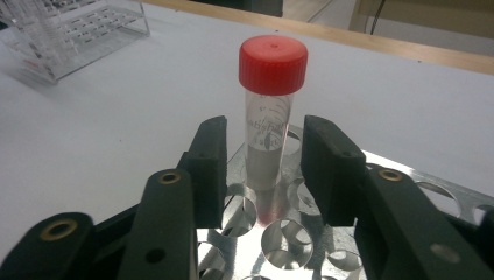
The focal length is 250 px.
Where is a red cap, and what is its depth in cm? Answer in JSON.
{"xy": [274, 64], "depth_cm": 7.1}
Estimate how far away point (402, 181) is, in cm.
7.0
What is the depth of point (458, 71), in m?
0.304
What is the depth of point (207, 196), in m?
0.077
